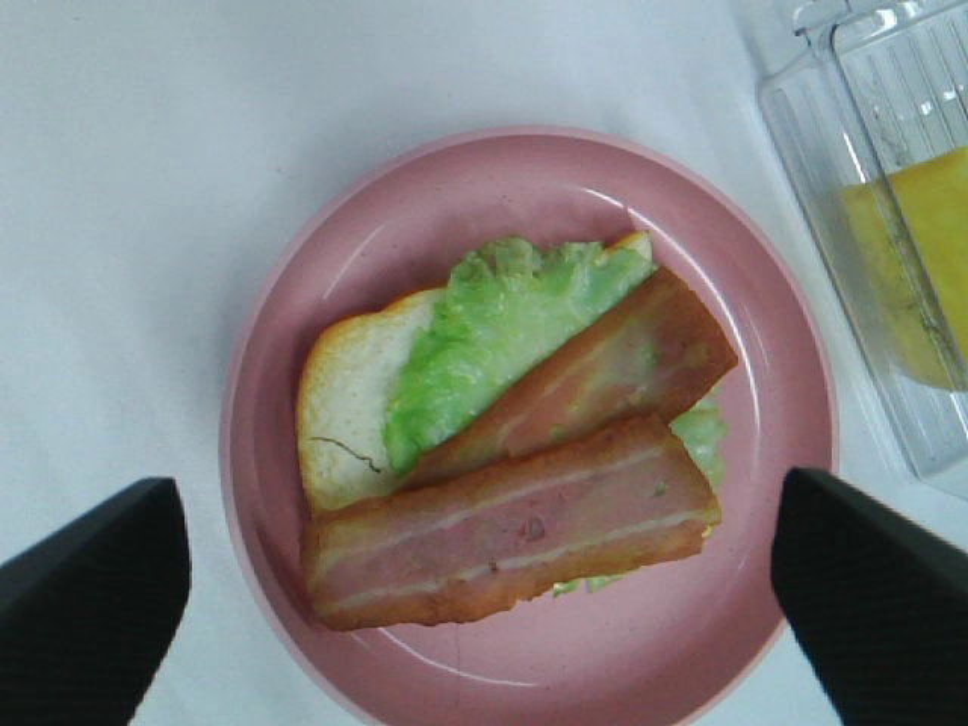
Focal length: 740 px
Looking at this frame, how far are the fingertips from the bacon at x=616, y=499? Report lengths in inches. No need to be exact. Don't use digits.
five inches

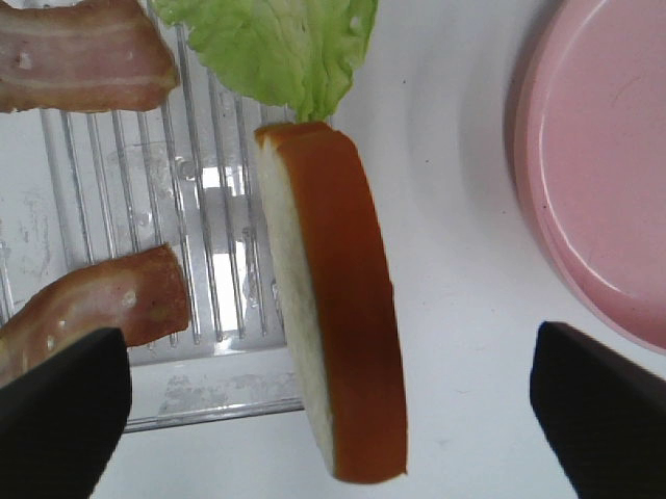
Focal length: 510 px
Looking at this frame, how far are the fingertips from the bacon strip at x=135, y=293? Report lengths in inches. No need to be exact. Don't use digits.
six inches

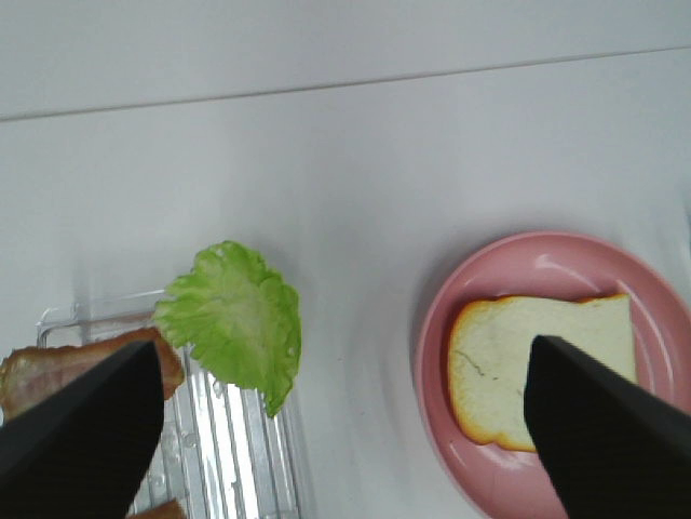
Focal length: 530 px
Looking at this frame, how far are the fingertips from the plate at x=559, y=265? Report lengths in inches. No need to be exact. Don't use digits.
twelve inches

